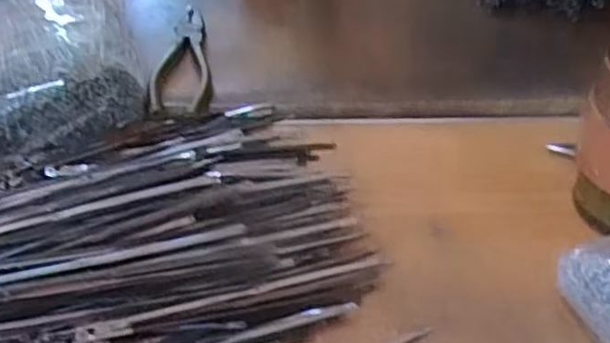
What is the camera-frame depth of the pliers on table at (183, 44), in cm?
54.6
